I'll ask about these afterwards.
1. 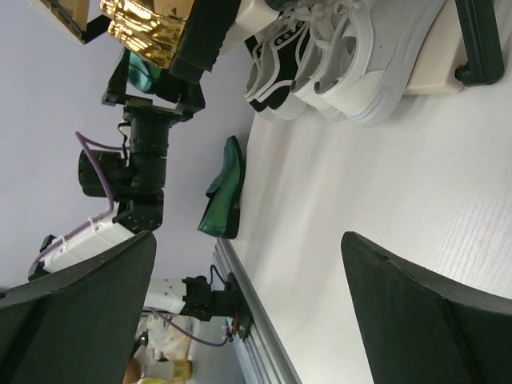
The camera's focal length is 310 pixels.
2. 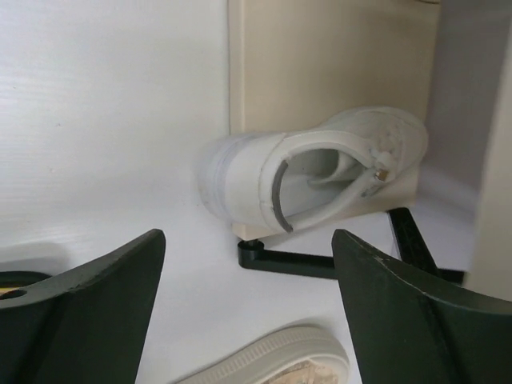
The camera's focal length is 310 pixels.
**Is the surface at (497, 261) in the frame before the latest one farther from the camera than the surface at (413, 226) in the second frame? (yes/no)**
no

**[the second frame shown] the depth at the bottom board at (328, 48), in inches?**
10.9

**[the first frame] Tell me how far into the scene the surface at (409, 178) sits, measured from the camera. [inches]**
14.1

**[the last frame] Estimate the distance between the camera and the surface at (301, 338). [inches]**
13.9

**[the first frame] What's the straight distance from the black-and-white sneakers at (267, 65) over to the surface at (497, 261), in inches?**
17.5

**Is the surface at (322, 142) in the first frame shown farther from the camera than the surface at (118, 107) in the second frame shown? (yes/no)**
yes

